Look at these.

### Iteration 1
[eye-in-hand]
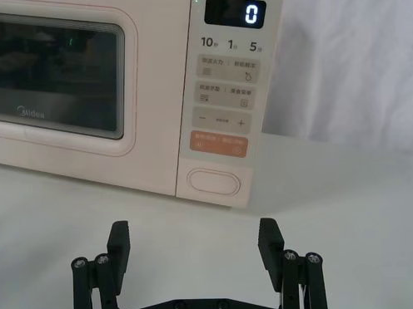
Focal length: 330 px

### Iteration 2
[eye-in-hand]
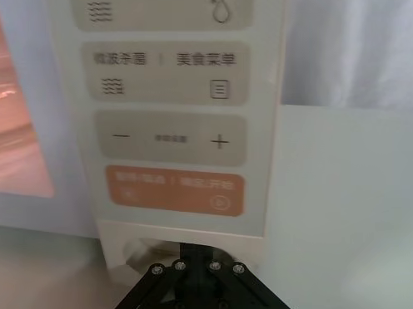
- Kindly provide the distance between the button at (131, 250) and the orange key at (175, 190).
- 0.050 m.
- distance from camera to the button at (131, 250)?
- 0.164 m.
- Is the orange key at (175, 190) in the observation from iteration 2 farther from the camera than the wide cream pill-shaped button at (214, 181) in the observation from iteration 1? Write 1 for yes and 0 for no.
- 0
